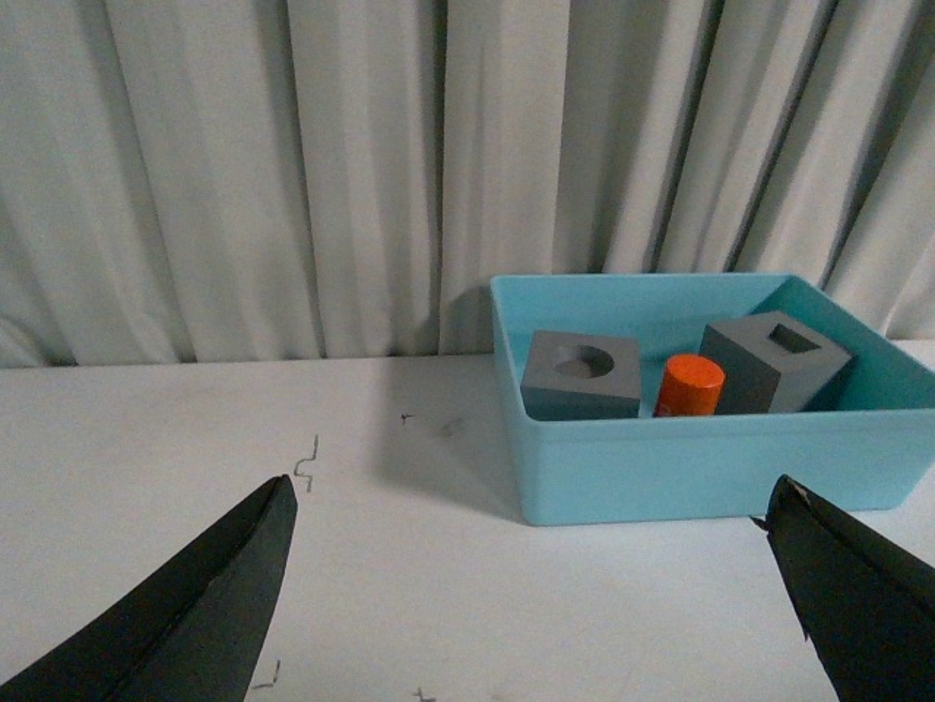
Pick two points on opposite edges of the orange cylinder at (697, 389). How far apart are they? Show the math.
True size ~ 4.6 cm
Opposite edges: (661, 381), (721, 395)
Size in pixels = sqrt((721 - 661)**2 + (395 - 381)**2) = 62 px
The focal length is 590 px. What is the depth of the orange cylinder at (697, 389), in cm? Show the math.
Distance from the camera = focal length * true size / size in pixels = 590 * 4.6 / 62 = 43.8 cm
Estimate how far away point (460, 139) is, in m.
0.498
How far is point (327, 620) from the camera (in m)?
0.370
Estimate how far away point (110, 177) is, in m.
0.515
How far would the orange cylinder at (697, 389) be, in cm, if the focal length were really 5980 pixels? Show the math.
Distance from the camera = focal length * true size / size in pixels = 5980 * 4.6 / 62 = 443.7 cm
